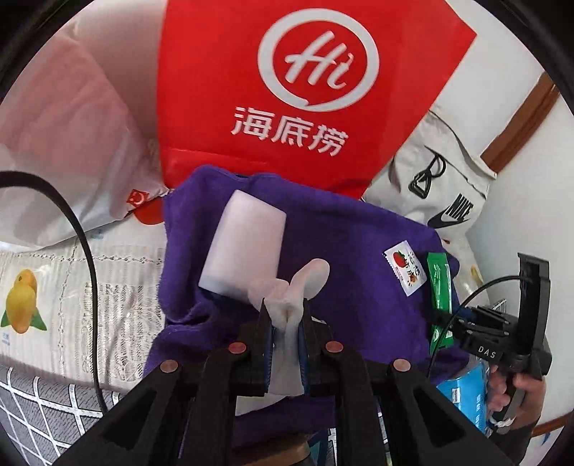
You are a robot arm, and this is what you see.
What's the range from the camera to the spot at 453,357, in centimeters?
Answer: 19
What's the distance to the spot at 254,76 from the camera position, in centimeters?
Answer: 12
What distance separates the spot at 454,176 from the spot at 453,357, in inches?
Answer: 10
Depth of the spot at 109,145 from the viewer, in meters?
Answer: 0.12
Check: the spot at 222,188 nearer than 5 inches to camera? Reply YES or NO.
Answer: NO
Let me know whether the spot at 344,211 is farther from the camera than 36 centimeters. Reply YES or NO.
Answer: NO
